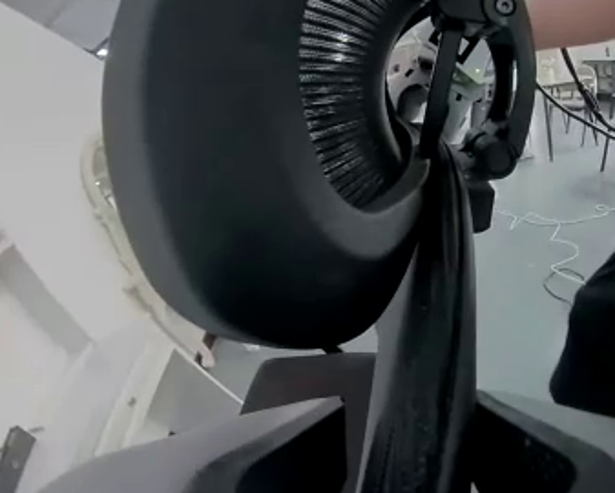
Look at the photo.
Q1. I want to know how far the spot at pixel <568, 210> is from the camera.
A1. about 1.25 m

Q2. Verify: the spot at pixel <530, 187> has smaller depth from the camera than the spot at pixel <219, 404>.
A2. no

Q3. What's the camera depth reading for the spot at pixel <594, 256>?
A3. about 0.90 m

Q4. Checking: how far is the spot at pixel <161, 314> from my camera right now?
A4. about 1.74 m

